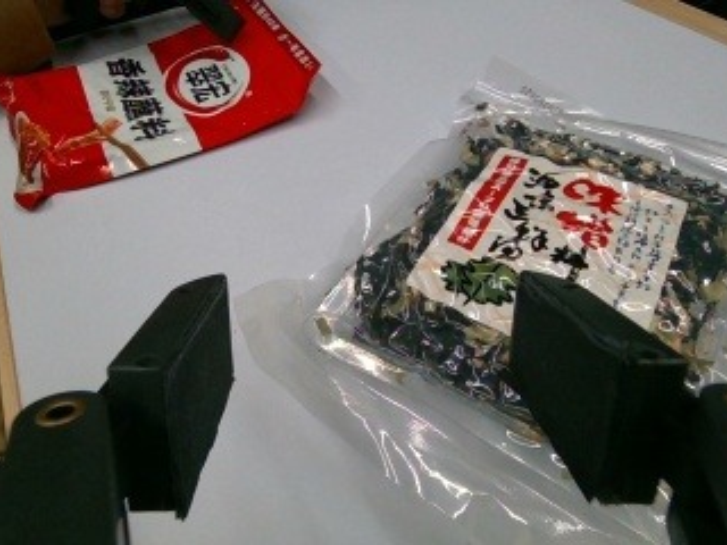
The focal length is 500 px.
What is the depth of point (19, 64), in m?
0.371
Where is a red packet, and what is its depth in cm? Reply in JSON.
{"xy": [112, 116], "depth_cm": 33.6}
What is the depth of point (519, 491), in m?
0.181
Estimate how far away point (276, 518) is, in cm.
18.5
